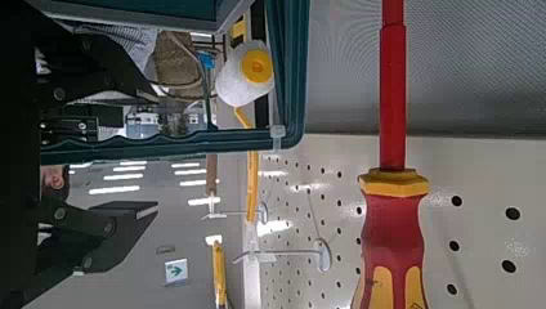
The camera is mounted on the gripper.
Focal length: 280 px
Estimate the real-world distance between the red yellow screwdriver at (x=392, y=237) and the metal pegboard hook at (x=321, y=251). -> 22.0 centimetres.
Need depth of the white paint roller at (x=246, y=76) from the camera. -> 21.5 centimetres.
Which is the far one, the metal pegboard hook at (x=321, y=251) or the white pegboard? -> The metal pegboard hook.
